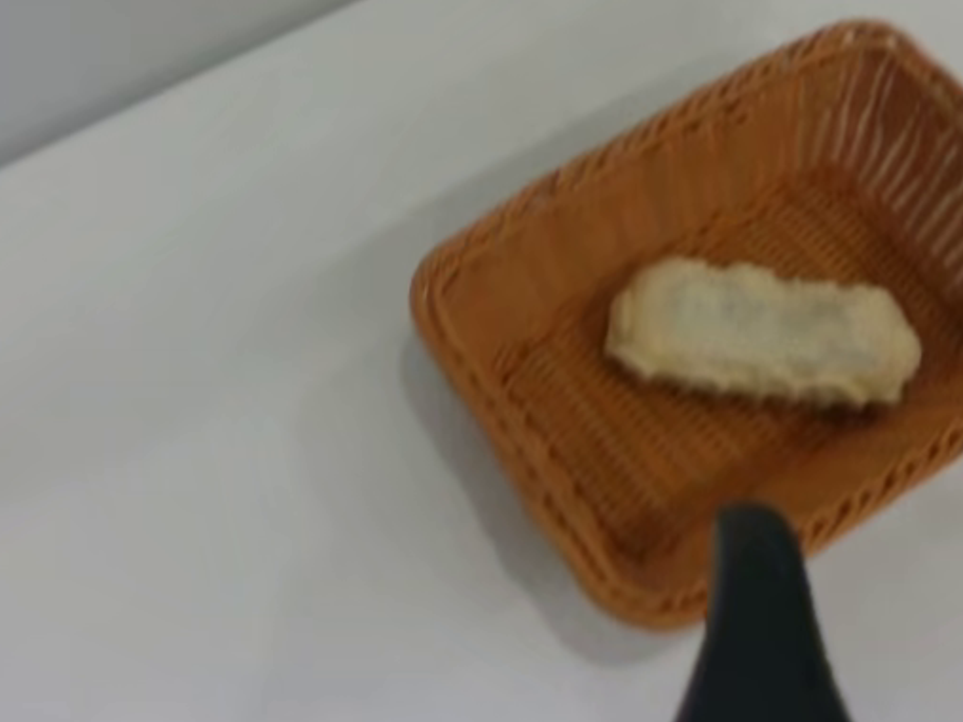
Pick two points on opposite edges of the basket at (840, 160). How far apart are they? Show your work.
Actual span ≈ 20.8 cm
Edge pixels: (647, 121), (896, 495)
Span in the image = √((896 − 647)² + (495 − 121)²) = 449 px
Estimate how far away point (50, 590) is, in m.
0.53
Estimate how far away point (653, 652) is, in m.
0.54
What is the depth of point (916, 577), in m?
0.56
